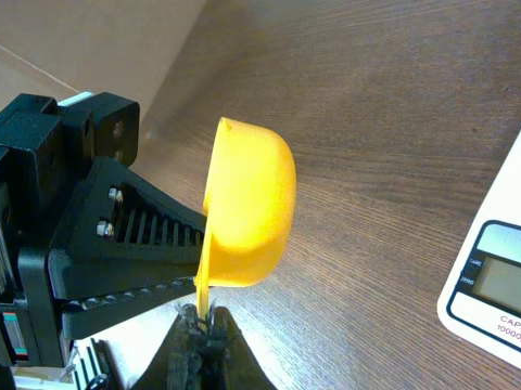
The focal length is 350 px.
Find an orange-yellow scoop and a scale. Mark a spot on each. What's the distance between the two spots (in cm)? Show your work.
Orange-yellow scoop: pixel (252, 180), depth: about 11.6 cm
Scale: pixel (498, 304), depth: about 17.0 cm
Offset in the image plane: about 14.0 cm
Depth offset = 17.0 - 11.6 = 5.4 cm
Total distance = sqrt(offset in the image plane^2 + depth offset^2) = sqrt(14.0^2 + 5.4^2) = 15.0 cm
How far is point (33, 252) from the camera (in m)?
0.112
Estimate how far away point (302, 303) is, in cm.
27.8
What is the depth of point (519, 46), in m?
0.232
